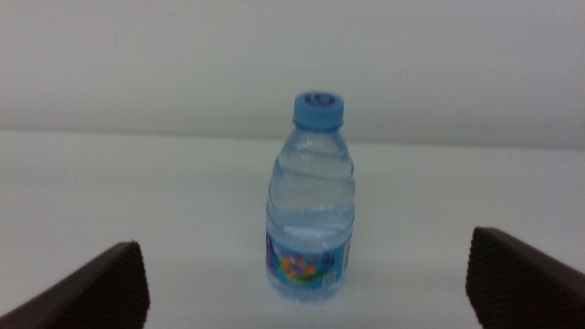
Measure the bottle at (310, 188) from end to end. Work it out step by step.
Physical span: about 16.7 cm
Endpoints: (310, 92), (310, 302)
Span in pixels = 302 - 92 = 210 px
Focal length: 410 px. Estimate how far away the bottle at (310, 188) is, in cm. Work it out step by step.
Depth = focal length * physical span / span in pixels = 410 * 16.7 / 210 = 32.6 cm
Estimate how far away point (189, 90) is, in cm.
59.0
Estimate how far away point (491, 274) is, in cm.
10.3
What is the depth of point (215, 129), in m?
0.622
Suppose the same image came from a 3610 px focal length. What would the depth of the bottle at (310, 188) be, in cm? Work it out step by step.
Depth = focal length * physical span / span in pixels = 3610 * 16.7 / 210 = 287.1 cm
